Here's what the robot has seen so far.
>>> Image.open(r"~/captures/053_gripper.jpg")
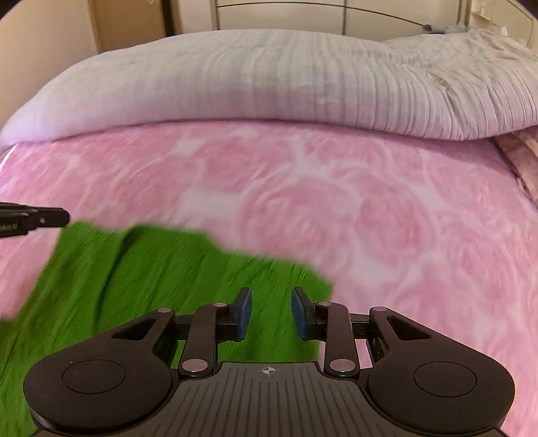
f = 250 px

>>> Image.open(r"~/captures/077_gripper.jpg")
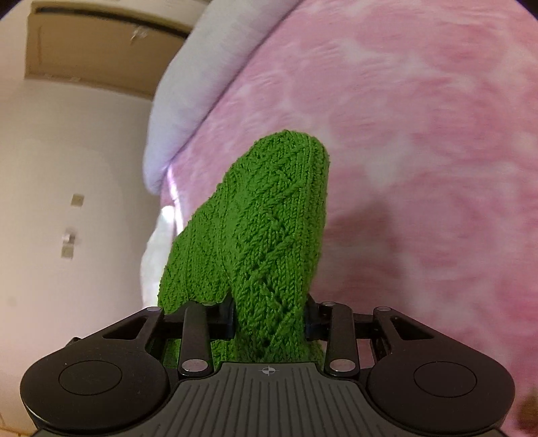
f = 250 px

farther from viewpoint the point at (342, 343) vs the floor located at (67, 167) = the floor located at (67, 167)
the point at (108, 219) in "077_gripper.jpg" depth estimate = 61.4 inches
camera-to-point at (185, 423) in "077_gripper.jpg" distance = 1.5 inches
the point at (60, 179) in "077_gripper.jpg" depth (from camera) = 52.7 inches
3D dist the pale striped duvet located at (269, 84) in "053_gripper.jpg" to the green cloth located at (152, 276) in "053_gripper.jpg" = 13.0 inches
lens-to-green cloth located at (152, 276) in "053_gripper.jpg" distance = 7.7 inches
